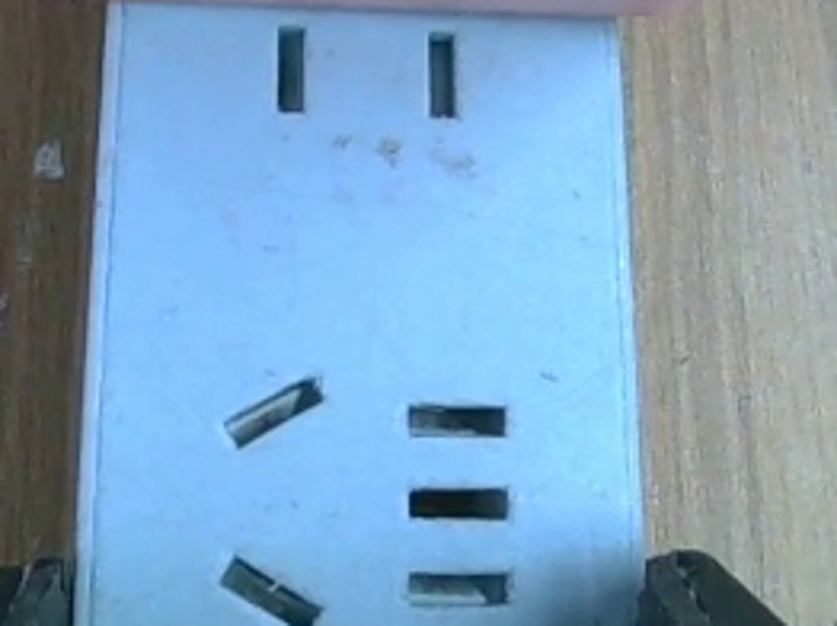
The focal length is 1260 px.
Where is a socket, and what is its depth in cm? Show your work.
Position in the image: (362, 487)
Opposite edges: (81, 475), (637, 475)
Apparent size = 637 - 81 = 556 px
True size ≈ 4.3 cm
Depth = focal length * true size / apparent size = 1260 * 4.3 / 556 = 9.7 cm
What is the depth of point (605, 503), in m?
0.096
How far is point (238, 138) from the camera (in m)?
0.102
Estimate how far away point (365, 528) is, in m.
0.094
